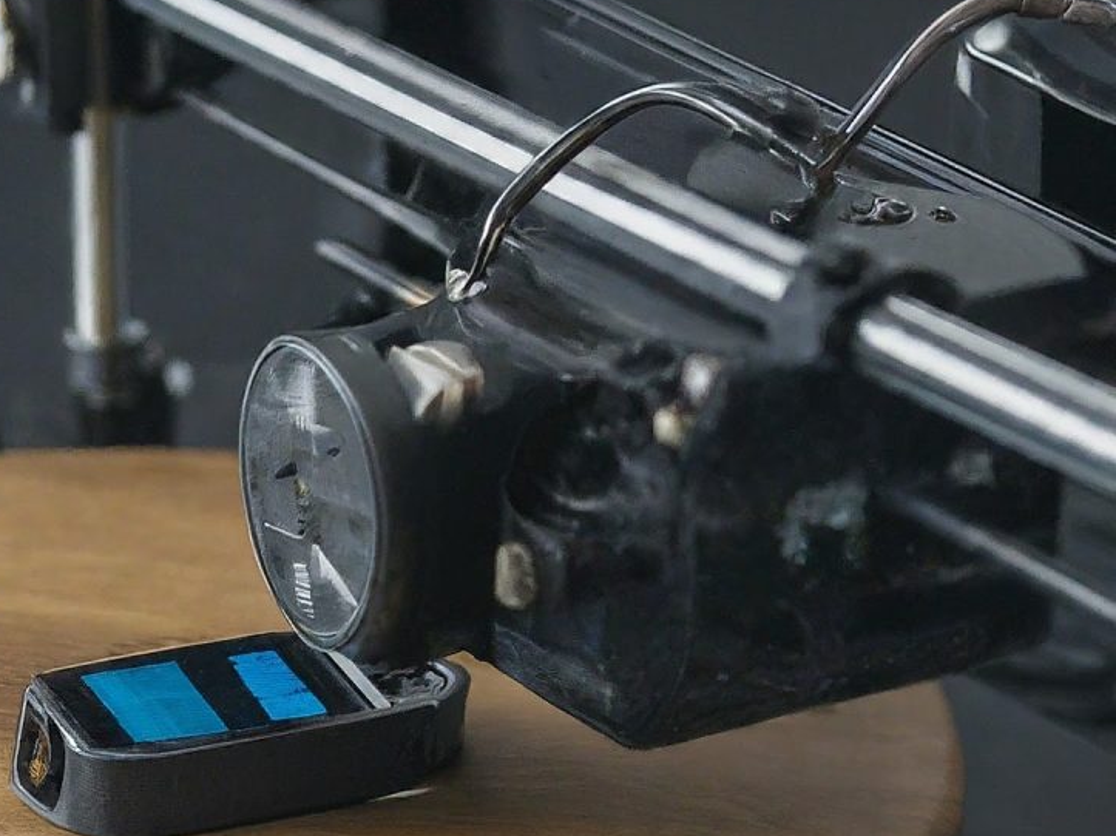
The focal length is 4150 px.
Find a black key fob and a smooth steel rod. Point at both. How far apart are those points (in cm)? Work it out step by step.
Black key fob: at (229, 736), depth ≈ 59.3 cm
Smooth steel rod: at (99, 233), depth ≈ 76.8 cm
Difference in the image plane ≈ 9.8 cm
Depth difference = 76.8 - 59.3 = 17.5 cm
Straight-line distance = √(difference in the image plane² + depth difference²) = √(9.8² + 17.5²) = 20.1 cm
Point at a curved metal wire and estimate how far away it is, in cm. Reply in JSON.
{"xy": [576, 148], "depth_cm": 56.3}
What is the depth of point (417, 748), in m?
0.612
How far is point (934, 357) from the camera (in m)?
0.529
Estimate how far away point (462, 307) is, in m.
0.560
